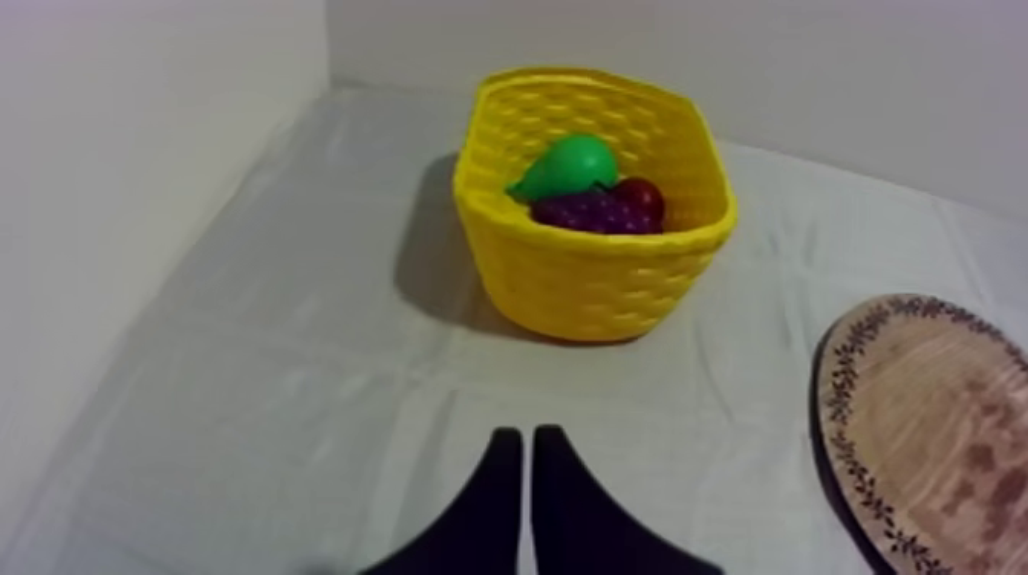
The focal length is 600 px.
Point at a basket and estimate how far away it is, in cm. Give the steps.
Pixel: (589, 283)
Opposite edges: (455, 170), (721, 244)
Size in the image = √((721 − 455)² + (244 − 170)²) = 276 px
Real size ≈ 17.7 cm
Distance from the camera = focal length × real size ÷ size in the image = 600 × 17.7 ÷ 276 = 38.5 cm
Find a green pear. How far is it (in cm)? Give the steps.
Pixel: (566, 159)
Opposite edges: (523, 173), (615, 156)
Size in the image = √((615 − 523)² + (173 − 156)²) = 94 px
Real size ≈ 8.1 cm
Distance from the camera = focal length × real size ÷ size in the image = 600 × 8.1 ÷ 94 = 51.7 cm
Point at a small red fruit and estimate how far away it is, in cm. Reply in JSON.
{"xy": [643, 196], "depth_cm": 47.2}
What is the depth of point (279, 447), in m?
0.354
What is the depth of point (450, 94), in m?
0.682
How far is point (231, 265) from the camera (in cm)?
46.9
